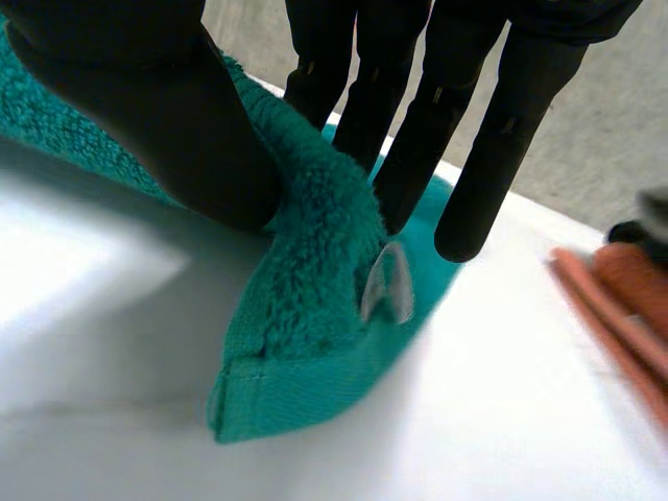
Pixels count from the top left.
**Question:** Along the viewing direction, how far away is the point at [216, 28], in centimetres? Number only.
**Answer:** 53.6

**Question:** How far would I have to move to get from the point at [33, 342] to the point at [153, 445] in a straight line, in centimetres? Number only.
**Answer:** 4.0

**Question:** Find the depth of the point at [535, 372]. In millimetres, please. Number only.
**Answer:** 172

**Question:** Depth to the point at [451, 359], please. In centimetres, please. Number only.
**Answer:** 15.8

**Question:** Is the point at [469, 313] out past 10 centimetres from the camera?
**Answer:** Yes

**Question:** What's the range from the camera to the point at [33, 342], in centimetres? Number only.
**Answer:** 9.9

